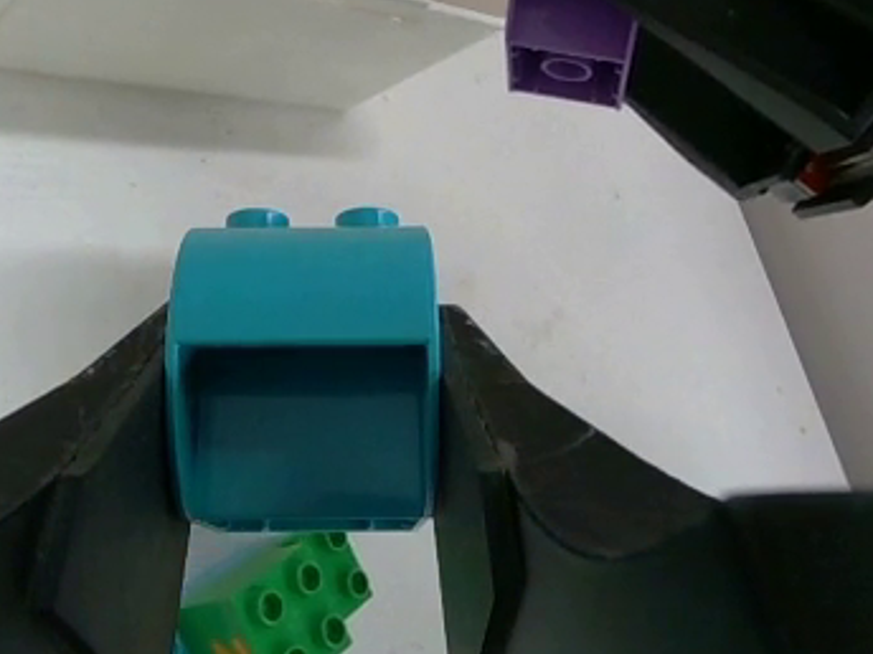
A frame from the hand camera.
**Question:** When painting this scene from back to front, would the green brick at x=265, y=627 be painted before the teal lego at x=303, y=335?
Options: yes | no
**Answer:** yes

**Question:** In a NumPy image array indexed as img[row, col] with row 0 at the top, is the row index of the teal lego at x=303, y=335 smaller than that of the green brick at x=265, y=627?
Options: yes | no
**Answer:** yes

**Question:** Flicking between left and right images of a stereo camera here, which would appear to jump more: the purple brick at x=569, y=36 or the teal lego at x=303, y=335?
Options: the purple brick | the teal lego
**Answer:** the teal lego

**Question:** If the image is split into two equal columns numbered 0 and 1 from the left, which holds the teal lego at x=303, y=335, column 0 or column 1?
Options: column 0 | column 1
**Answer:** column 0

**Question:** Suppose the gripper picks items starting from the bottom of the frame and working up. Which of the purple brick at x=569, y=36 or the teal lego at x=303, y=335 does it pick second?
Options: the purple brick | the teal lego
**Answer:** the purple brick

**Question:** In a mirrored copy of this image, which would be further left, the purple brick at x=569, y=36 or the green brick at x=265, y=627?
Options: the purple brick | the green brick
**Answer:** the purple brick

